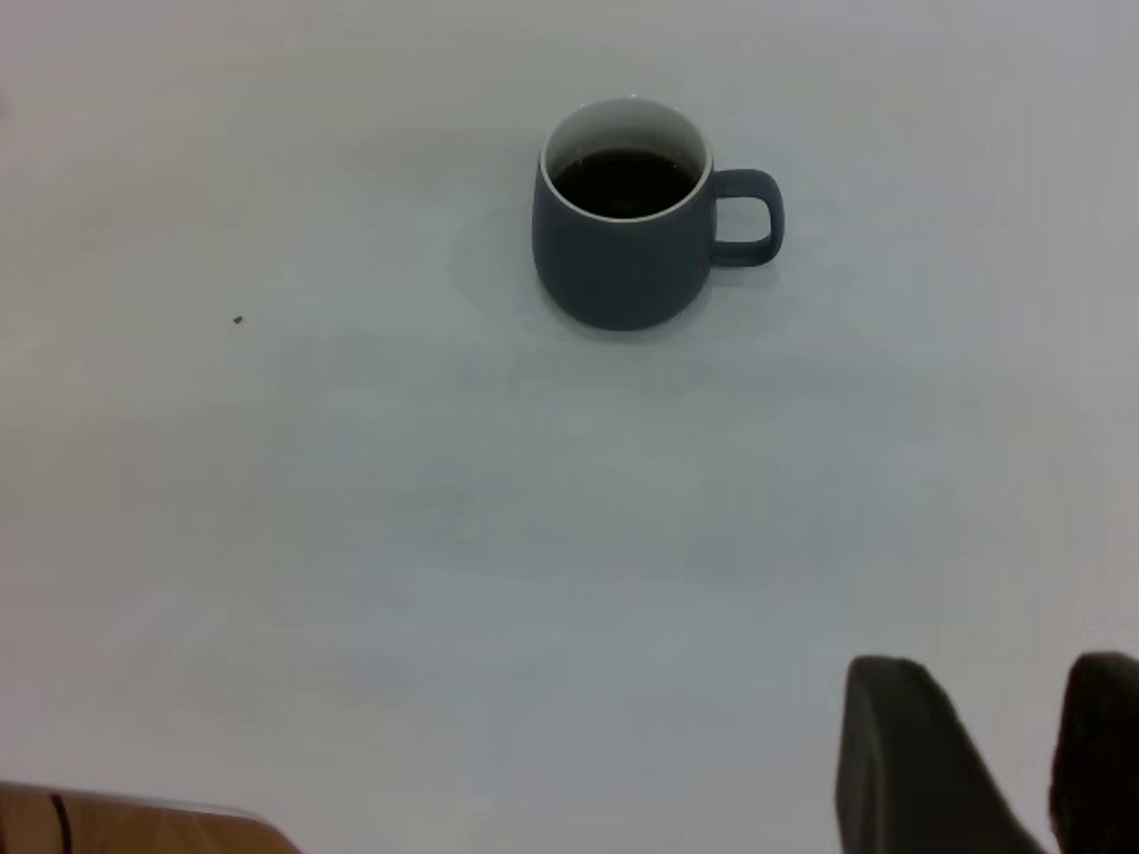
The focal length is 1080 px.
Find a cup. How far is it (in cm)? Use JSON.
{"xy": [618, 274], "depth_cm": 52.1}
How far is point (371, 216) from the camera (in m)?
0.61
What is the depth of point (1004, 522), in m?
0.51
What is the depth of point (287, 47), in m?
0.67
